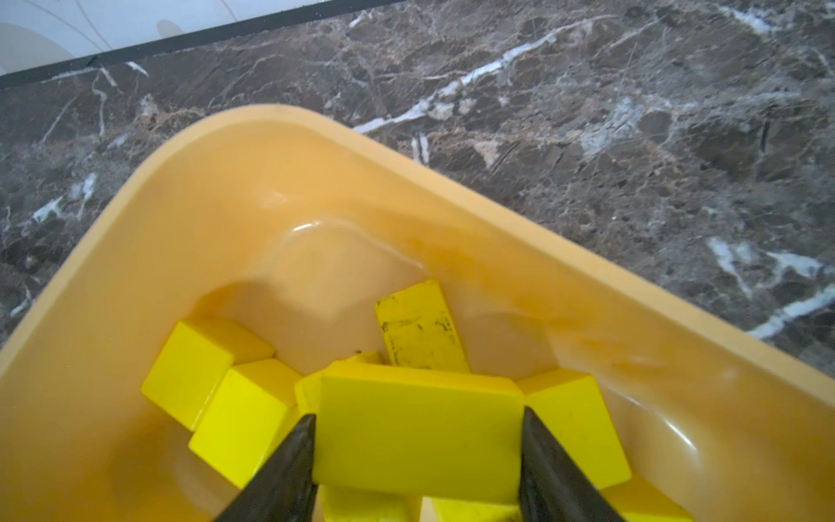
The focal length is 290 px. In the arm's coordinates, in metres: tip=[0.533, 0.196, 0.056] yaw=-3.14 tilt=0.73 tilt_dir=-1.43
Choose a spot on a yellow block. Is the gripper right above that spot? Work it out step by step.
Yellow block: at (418, 447)
Spot straight below the gripper: (417, 425)
Offset right in the picture: about 0.002 m
Offset up in the picture: about -0.003 m
Picture right, in the arm's axes = (cos(yaw), sin(yaw)) = (cos(-3.14), sin(-3.14)) = (-1.000, -0.002)
Picture up, in the arm's axes = (-sin(yaw), cos(yaw)) = (0.002, -1.000)
Move = offset right * picture right + offset up * picture up = 0.002 * (-1.000, -0.002) + (-0.003) * (0.002, -1.000) = (-0.002, 0.003) m
New position = tip + move = (0.533, 0.196) + (-0.002, 0.003) = (0.531, 0.199) m
Length of the move = sqrt((-0.002)^2 + 0.003^2) = 0.004 m
Lined up (within 0.02 m)? 0.004 < 0.02, so yes
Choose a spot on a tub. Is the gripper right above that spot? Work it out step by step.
Tub: at (225, 181)
Spot straight below the gripper: (417, 425)
Offset right in the picture: about -0.072 m
Offset up in the picture: about 0.078 m
Picture right, in the arm's axes = (cos(yaw), sin(yaw)) = (cos(-3.14), sin(-3.14)) = (-1.000, -0.002)
Picture up, in the arm's axes = (-sin(yaw), cos(yaw)) = (0.002, -1.000)
Move = offset right * picture right + offset up * picture up = -0.072 * (-1.000, -0.002) + 0.078 * (0.002, -1.000) = (0.072, -0.078) m
New position = tip + move = (0.533, 0.196) + (0.072, -0.078) = (0.605, 0.118) m
Length of the move = sqrt(0.072^2 + (-0.078)^2) = 0.106 m
Lined up (within 0.02 m)? 0.106 >= 0.02, so no
